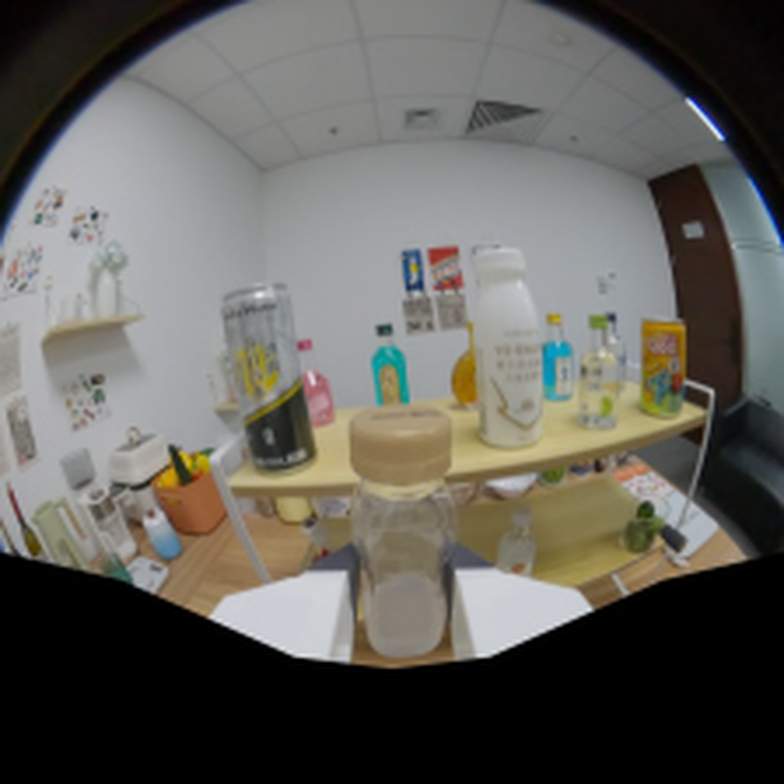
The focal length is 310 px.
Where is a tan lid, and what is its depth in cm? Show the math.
Pixel: (400, 442)
Opposite edges: (351, 446), (449, 446)
Size in pixels = 449 − 351 = 98 px
Actual size ≈ 3.0 cm
Distance = focal length × actual size ÷ size in pixels = 310 × 3.0 ÷ 98 = 9.5 cm
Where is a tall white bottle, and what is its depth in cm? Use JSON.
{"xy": [509, 365], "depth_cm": 20.1}
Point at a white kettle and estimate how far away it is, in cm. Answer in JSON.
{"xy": [138, 460], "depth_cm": 57.9}
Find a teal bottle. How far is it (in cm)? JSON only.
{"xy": [390, 372], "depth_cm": 31.3}
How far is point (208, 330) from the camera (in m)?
1.26
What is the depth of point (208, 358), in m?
1.26
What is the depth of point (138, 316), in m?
0.68
